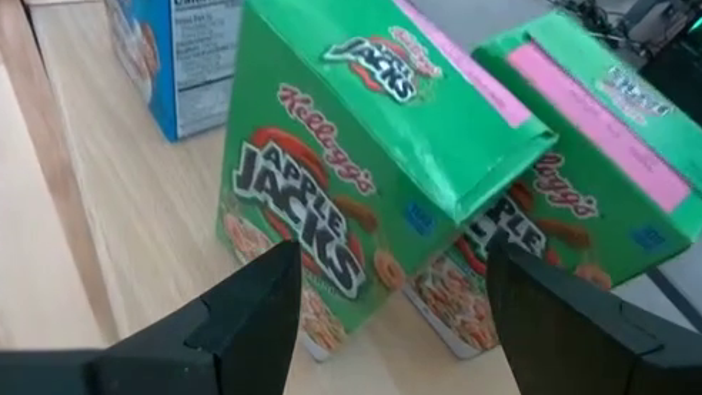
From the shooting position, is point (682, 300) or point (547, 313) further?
point (682, 300)

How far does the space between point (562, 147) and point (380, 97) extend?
0.052m

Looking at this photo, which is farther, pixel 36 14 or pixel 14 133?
pixel 14 133

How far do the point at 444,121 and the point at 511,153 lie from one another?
0.62 inches

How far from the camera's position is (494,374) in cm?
19.7

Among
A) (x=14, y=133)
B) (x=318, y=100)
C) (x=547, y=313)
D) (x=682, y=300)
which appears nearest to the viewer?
(x=547, y=313)

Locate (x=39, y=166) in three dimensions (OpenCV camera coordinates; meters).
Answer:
(-0.237, -0.024, 0.347)

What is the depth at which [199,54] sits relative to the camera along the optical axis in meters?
0.182

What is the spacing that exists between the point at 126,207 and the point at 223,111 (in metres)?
0.062

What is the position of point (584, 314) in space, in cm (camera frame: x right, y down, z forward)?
(3.5, 1.8, 6.9)

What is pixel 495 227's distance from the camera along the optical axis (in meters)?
0.145

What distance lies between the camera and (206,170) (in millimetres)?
215

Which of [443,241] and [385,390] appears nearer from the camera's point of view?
[443,241]

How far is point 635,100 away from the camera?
12.1 cm

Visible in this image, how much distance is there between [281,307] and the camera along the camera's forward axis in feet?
0.280

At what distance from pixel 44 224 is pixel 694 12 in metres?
2.575

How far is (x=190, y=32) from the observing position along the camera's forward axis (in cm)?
17.0

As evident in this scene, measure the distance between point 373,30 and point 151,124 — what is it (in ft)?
0.506

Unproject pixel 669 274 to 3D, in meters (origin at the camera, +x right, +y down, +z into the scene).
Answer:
(1.100, 0.265, 1.573)

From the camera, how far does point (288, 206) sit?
0.132 meters

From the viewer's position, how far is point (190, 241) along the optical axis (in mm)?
194

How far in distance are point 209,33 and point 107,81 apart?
84mm

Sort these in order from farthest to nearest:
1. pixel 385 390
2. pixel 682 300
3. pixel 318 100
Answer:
1. pixel 682 300
2. pixel 385 390
3. pixel 318 100
